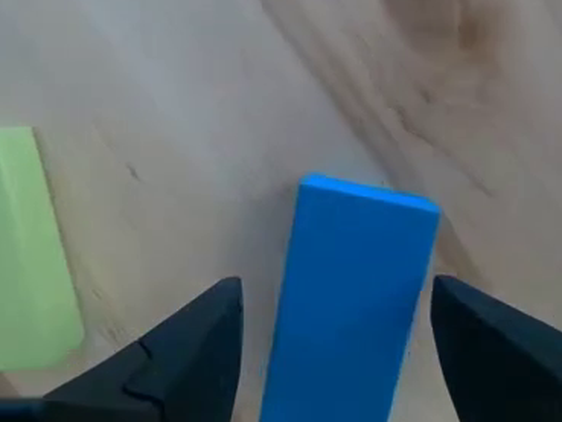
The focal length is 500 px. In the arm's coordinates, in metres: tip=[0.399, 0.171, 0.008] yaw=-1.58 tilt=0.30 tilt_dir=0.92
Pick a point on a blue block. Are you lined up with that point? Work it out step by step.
Blue block: pixel (363, 236)
Spot straight below the gripper: (342, 297)
Offset right in the image ≈ 0.004 m
Offset up in the image ≈ 0.013 m
Image right, in the arm's axes = (cos(yaw), sin(yaw)) = (cos(-1.58), sin(-1.58)) = (-0.009, -1.000)
Image up, in the arm's axes = (-sin(yaw), cos(yaw)) = (1.000, -0.009)
Move = offset right * image right + offset up * image up = 0.004 * (-0.009, -1.000) + 0.013 * (1.000, -0.009) = (0.013, -0.004) m
New position = tip + move = (0.399, 0.171) + (0.013, -0.004) = (0.412, 0.167) m
Length of the move = sqrt(0.013^2 + (-0.004)^2) = 0.014 m
Lined up (within 0.02 m)? 0.014 < 0.02, so yes
